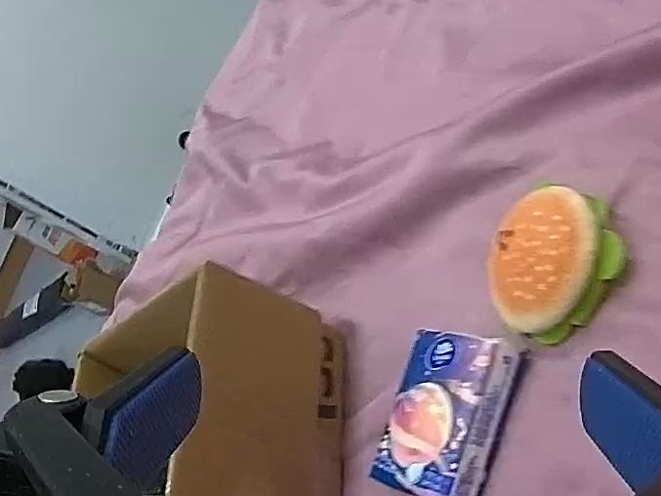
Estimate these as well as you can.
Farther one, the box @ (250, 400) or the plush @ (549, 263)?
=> The box
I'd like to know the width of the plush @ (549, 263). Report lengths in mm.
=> 52 millimeters
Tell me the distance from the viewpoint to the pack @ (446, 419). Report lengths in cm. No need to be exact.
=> 28 centimeters
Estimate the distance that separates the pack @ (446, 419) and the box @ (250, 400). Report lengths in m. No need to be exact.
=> 0.10 meters
